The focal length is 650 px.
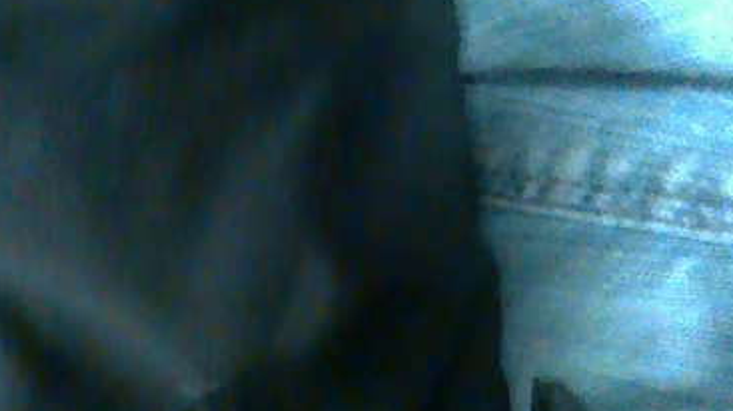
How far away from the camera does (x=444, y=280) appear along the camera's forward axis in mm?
103

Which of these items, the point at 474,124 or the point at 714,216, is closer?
the point at 714,216

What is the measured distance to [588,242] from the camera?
103mm

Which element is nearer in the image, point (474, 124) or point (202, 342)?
point (202, 342)

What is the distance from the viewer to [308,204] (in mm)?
95

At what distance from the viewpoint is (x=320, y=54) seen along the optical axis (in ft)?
0.326

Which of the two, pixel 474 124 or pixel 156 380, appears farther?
pixel 474 124

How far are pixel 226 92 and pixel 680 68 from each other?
0.230 ft

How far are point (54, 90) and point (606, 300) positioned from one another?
0.093 m

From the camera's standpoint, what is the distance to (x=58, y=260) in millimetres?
100

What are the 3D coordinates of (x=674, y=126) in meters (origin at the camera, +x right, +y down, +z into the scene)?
(0.046, -0.012, 0.097)

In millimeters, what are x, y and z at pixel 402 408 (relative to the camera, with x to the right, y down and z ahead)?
(5, 28, 91)

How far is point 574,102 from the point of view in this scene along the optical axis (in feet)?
0.350

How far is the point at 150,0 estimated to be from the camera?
0.100 meters

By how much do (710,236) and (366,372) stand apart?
54mm

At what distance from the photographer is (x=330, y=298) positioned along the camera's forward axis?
9.3cm

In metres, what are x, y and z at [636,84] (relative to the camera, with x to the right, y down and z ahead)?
(0.043, -0.019, 0.103)

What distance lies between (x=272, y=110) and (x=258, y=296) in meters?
0.028

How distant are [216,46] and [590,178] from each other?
0.062m

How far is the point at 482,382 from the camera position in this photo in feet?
0.335

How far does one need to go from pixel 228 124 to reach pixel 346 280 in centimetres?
3.0
